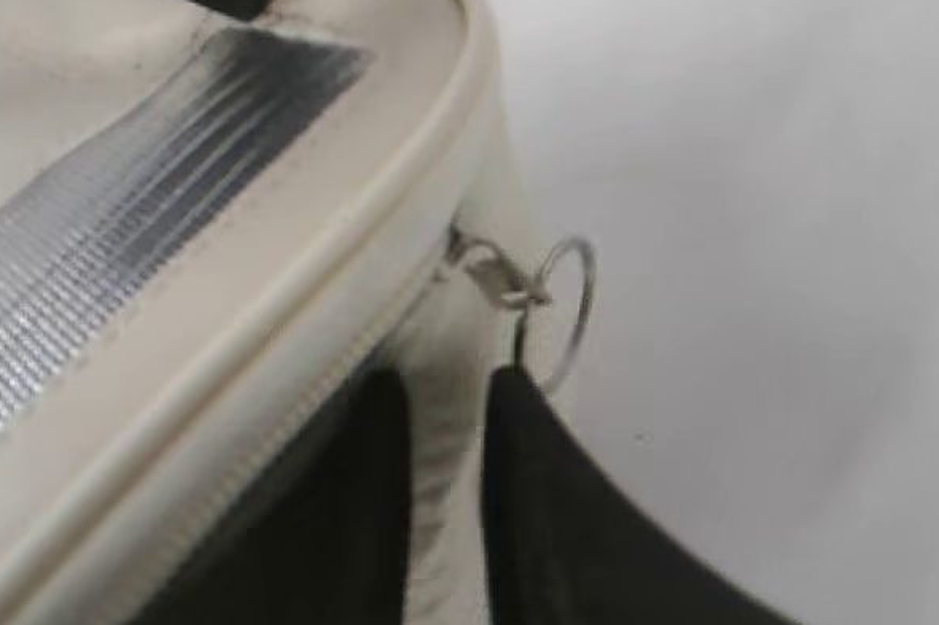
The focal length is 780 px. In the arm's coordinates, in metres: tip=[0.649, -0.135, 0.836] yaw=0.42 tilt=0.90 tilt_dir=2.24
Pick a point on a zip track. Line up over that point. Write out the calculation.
Zip track: pixel (245, 450)
Going straight down, the gripper lands at: (509, 483)
Error right in the image ≈ -0.013 m
Error up in the image ≈ -0.010 m (measured parallel to the ground, though from here the point appears above the landing spot)
Image right, in the arm's axes = (cos(yaw), sin(yaw)) = (cos(0.42), sin(0.42)) = (0.913, 0.408)
Image up, in the arm's axes = (-sin(yaw), cos(yaw)) = (-0.408, 0.913)
Move = error right * image right + error up * image up = -0.013 * (0.913, 0.408) + (-0.010) * (-0.408, 0.913) = (-0.008, -0.014) m
New position = tip + move = (0.649, -0.135) + (-0.008, -0.014) = (0.641, -0.149) m
Length of the move = sqrt((-0.008)^2 + (-0.014)^2) = 0.016 m
Lined up to begin with (within 0.02 m)? 0.016 < 0.02, so yes
